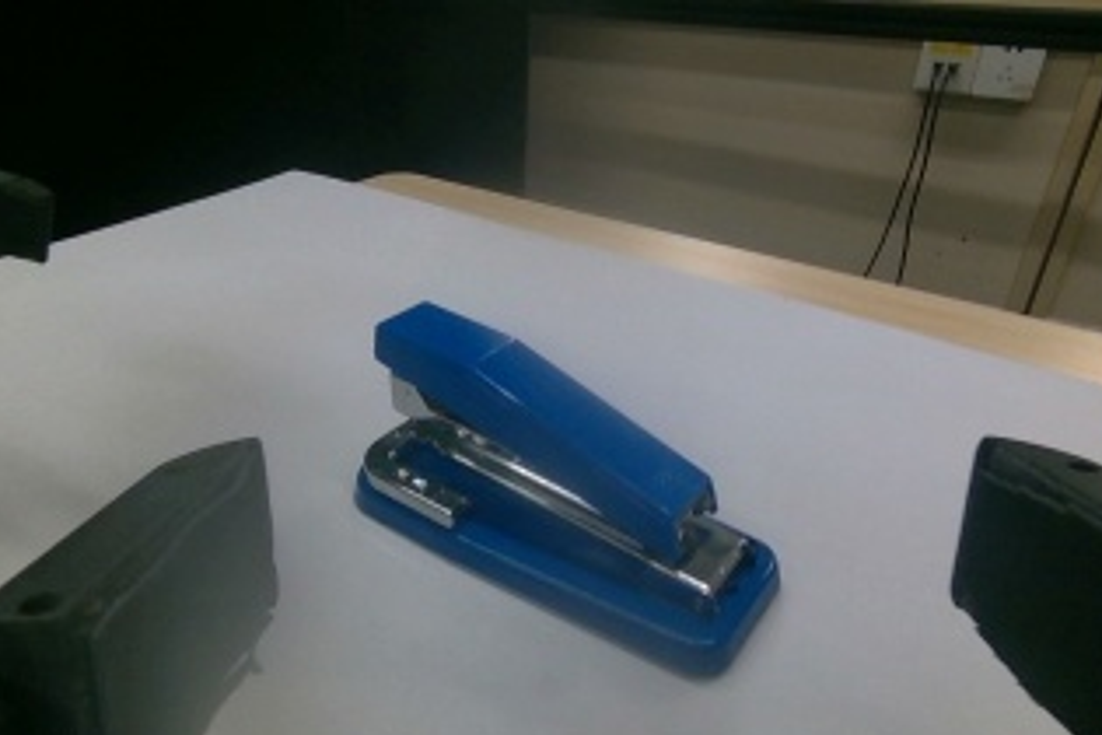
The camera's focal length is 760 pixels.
Tip to tip, the blue stapler measures about 12.9 cm.
The blue stapler is approximately 6.0 cm in width.
Relative to the camera, the blue stapler sits at a depth of 22.4 cm.
